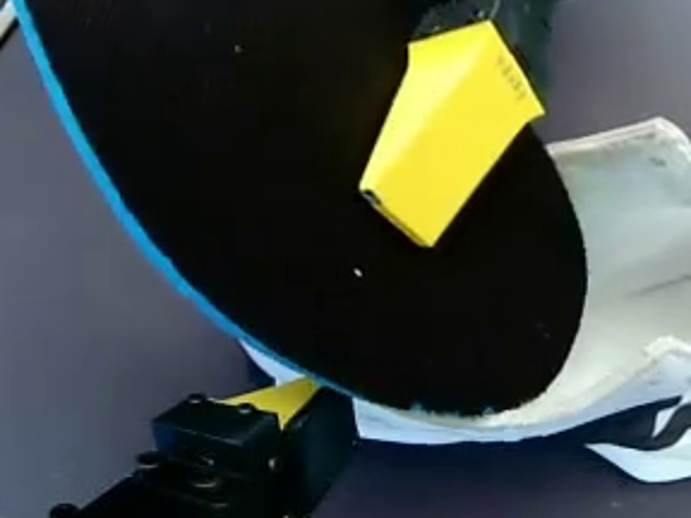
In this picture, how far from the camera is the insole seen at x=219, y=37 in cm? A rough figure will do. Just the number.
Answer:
7
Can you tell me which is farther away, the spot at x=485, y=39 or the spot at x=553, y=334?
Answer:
spot at x=553, y=334
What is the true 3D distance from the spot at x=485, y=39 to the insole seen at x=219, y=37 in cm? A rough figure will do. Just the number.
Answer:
5
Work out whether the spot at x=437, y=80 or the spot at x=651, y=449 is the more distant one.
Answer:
spot at x=651, y=449
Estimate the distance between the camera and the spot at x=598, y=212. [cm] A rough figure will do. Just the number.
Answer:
14
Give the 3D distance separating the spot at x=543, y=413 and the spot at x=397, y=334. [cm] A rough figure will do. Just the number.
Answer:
5
